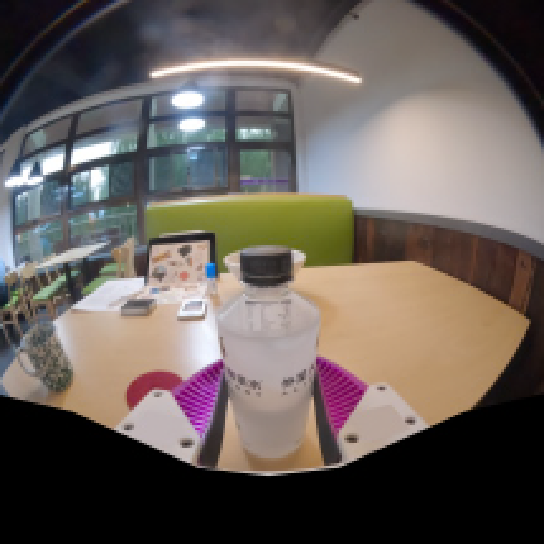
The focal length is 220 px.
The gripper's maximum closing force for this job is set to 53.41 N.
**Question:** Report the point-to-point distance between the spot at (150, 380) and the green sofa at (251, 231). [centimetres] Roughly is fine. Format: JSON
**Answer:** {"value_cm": 105}

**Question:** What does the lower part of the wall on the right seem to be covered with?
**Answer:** It seems to be covered with dark wood panels.

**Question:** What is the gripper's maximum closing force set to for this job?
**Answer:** 53.41 N

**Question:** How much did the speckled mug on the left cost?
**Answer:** Can't tell from the photo.

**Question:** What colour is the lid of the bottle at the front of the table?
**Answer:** The bottle's lid is black.

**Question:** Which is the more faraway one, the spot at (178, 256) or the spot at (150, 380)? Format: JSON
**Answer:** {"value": "spot at (178, 256)"}

